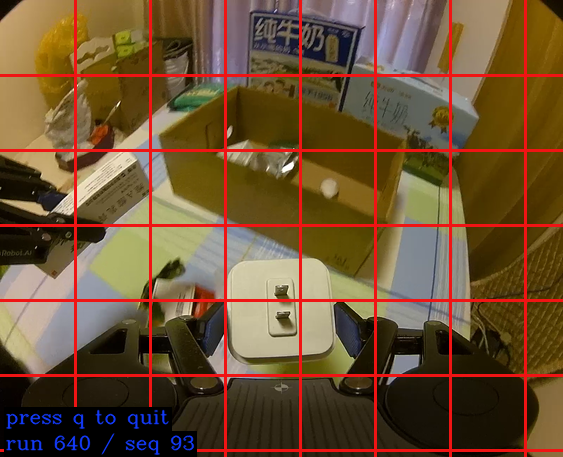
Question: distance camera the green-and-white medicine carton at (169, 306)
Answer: The distance from the camera to the green-and-white medicine carton at (169, 306) comes out to 12 inches.

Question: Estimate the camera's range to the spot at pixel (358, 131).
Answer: The distance from the camera to the spot at pixel (358, 131) is 16 inches.

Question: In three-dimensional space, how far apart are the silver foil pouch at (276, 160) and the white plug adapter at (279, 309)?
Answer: The segment joining the silver foil pouch at (276, 160) and the white plug adapter at (279, 309) has a length of 15 inches.

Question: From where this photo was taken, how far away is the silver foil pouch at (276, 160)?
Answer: The depth of the silver foil pouch at (276, 160) is 18 inches.

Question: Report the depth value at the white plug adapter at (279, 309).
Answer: The range from the camera to the white plug adapter at (279, 309) is 5 inches.

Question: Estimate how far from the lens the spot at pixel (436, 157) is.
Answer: In camera coordinates, the spot at pixel (436, 157) has a depth of 19 inches.

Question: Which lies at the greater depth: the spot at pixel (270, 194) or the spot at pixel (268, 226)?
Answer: Between the spot at pixel (270, 194) and the spot at pixel (268, 226), the object deeper in the scene is the spot at pixel (268, 226).

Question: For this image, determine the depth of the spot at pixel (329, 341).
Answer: The spot at pixel (329, 341) lies at roughly 5 inches from the camera.

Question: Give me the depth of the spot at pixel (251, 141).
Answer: From the look of it, the spot at pixel (251, 141) is 21 inches from the camera.

